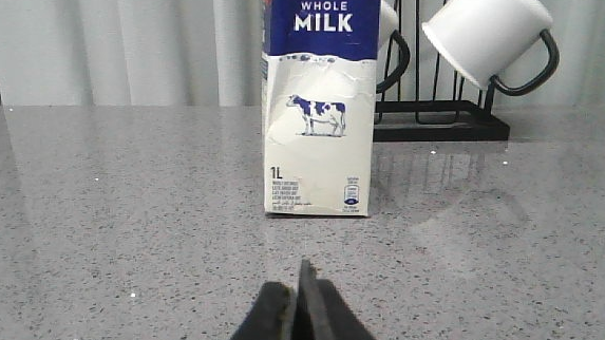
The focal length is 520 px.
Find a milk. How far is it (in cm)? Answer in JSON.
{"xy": [320, 12], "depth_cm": 31.6}
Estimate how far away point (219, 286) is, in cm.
29.0
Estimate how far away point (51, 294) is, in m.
0.28
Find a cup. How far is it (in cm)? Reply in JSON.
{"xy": [494, 19], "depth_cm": 46.9}
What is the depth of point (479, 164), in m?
0.48
